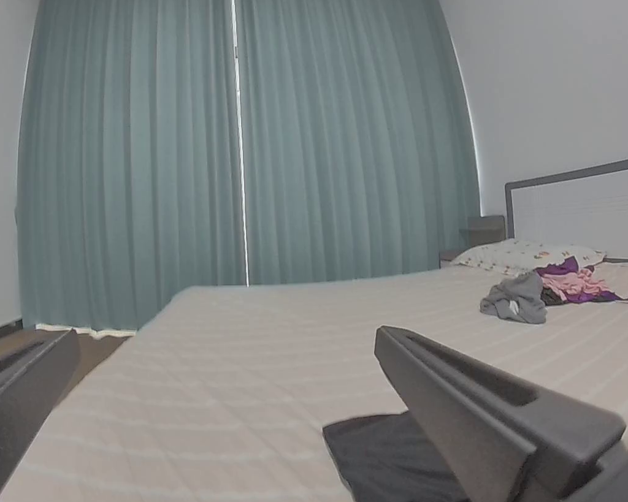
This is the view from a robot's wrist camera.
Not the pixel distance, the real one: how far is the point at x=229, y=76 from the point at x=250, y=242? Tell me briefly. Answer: Somewhere around 1.08 meters.
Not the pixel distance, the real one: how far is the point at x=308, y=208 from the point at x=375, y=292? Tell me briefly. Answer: Somewhere around 0.73 meters.
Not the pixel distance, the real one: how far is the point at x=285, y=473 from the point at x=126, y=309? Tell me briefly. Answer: Somewhere around 1.80 meters.
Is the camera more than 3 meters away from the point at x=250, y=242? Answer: No.
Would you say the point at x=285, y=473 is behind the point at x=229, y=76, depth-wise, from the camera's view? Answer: No.
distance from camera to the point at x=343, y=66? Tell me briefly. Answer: Somewhere near 1.96 meters.
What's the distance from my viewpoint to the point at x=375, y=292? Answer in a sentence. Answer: That's 1.49 meters.
